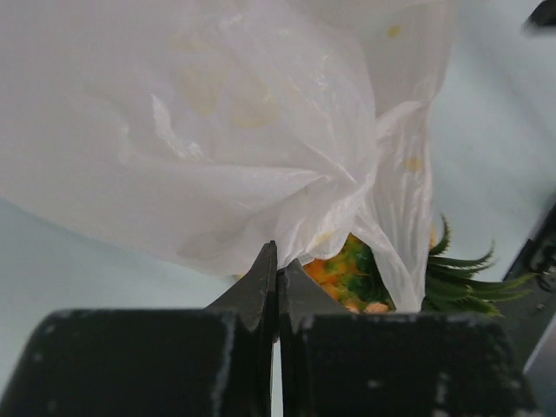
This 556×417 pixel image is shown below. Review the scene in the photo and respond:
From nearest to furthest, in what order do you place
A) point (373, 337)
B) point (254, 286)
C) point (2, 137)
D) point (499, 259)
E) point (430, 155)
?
point (373, 337)
point (254, 286)
point (2, 137)
point (430, 155)
point (499, 259)

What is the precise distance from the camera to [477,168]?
1.363 feet

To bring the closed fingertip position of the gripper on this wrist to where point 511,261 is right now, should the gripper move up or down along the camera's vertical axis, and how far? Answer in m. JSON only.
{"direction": "down", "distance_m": 0.054}

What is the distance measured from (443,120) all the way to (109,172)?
1.182ft

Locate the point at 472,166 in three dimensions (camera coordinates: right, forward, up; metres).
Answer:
(0.241, 0.412, 0.053)

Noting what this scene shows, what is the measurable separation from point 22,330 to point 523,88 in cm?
60.9

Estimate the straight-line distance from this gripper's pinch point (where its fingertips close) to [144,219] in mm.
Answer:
181

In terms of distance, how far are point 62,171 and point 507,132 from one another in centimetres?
50.2

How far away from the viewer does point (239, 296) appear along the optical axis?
88 millimetres

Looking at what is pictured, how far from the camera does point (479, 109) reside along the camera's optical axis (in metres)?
0.407

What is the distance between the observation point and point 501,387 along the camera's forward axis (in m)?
0.029

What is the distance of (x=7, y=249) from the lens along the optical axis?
26.5cm

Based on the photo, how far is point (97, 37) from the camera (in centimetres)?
27.4

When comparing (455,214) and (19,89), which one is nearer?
(19,89)

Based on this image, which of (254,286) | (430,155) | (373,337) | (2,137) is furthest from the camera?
(430,155)

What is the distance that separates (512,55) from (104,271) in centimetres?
52.5

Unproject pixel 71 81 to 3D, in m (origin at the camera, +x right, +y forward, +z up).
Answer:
(-0.168, 0.271, 0.104)

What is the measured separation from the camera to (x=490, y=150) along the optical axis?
0.419 m

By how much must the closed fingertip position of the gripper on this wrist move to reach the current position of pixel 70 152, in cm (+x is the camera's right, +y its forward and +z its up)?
(-16.8, 12.4, 6.4)

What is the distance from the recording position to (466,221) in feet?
1.370

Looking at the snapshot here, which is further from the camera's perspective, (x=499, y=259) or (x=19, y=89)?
(x=499, y=259)

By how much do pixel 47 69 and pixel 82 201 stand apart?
107mm

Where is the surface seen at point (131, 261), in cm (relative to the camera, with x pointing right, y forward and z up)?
(-13.0, 29.6, -4.6)

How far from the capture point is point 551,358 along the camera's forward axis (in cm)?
49.6

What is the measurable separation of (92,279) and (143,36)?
0.211 meters

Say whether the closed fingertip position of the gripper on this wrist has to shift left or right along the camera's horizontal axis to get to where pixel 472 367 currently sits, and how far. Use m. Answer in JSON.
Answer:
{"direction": "right", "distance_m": 0.019}

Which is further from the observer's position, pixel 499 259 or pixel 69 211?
pixel 499 259
